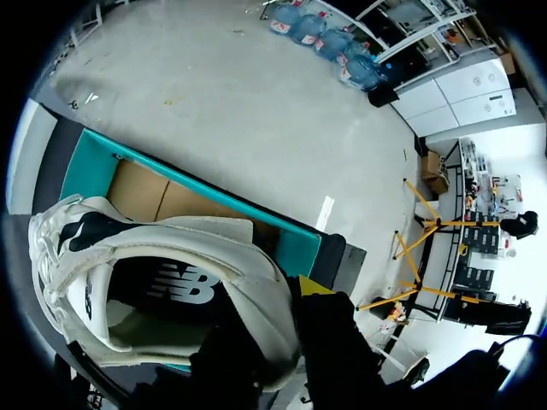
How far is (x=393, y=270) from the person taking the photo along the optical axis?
1.726 metres

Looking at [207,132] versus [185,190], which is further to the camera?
[207,132]

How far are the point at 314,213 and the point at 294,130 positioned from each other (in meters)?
0.638

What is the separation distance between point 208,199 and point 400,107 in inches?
102.95

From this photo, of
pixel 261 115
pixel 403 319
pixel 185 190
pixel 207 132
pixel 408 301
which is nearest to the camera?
pixel 185 190

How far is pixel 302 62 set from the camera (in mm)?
1294

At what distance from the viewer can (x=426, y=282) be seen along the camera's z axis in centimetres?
183.7

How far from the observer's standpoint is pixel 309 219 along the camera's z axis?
4.214ft

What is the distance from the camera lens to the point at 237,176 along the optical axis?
43.04 inches

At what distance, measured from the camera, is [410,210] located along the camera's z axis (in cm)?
186.8

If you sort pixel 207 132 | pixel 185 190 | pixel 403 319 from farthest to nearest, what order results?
1. pixel 403 319
2. pixel 207 132
3. pixel 185 190

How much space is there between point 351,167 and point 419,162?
152.3 cm

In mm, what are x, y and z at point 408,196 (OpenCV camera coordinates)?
(1495, -164, 1841)

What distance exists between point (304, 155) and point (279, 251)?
1055 millimetres

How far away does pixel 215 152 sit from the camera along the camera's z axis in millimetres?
1037

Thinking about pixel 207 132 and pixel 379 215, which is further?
pixel 379 215

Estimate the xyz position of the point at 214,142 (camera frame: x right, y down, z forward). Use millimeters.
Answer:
(-459, -438, 1033)

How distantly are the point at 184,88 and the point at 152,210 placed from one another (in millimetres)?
1194

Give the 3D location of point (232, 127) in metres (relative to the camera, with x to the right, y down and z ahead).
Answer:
(-0.363, -0.552, 1.074)

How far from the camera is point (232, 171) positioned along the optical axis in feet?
3.544

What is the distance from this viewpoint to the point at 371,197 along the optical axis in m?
1.550

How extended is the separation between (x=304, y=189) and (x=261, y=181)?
32.1 centimetres

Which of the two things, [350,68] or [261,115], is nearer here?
[261,115]
